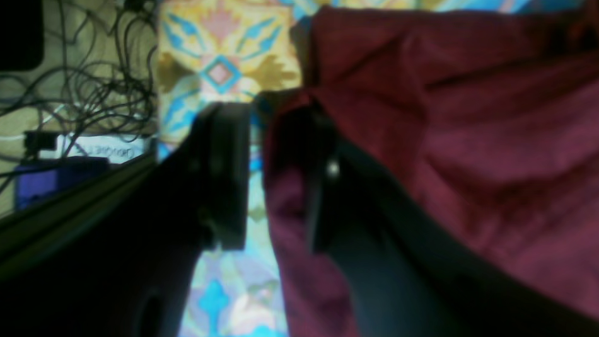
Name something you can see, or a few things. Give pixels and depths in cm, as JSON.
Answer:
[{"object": "t-shirt", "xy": [496, 142], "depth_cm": 14.6}]

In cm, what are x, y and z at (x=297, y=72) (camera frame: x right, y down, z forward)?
(-0.1, -4.0, 14.3)

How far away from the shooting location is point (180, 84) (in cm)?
13.4

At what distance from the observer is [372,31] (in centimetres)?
13.8

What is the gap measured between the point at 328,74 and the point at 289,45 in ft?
0.068

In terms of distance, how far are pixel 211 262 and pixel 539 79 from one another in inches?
6.13

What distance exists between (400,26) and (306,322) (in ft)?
0.432

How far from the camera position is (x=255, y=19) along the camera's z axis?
0.135 meters

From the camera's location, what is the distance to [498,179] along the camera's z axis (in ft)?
0.493

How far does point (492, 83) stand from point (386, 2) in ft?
0.177

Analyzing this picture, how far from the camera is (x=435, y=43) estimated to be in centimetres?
14.0

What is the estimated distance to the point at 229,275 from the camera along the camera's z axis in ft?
0.507

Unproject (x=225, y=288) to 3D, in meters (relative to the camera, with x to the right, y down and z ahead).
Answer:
(-0.034, 0.054, 0.155)

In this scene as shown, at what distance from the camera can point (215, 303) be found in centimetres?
15.6

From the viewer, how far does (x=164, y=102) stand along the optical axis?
0.444ft
